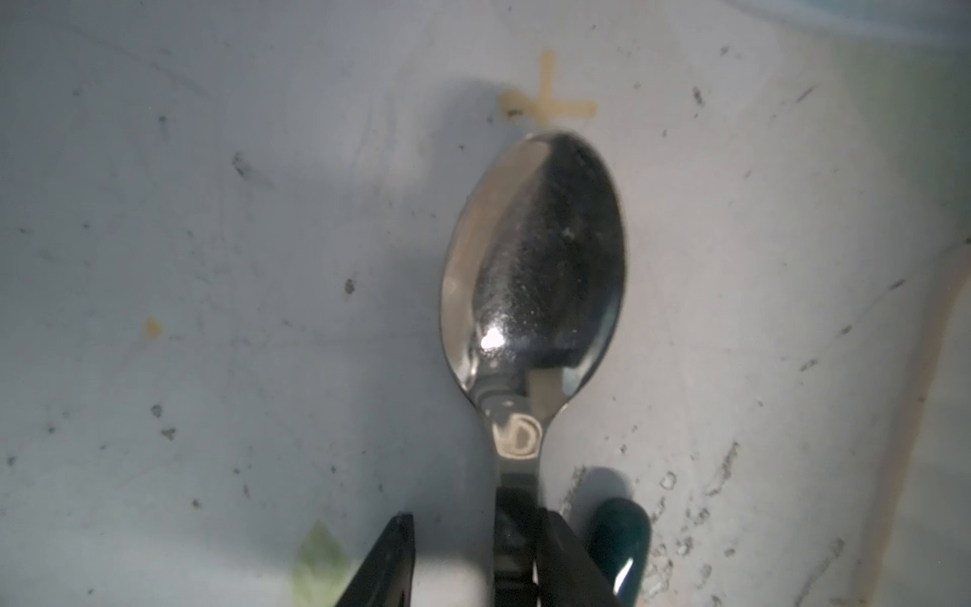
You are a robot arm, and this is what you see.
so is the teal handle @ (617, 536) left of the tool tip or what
No.
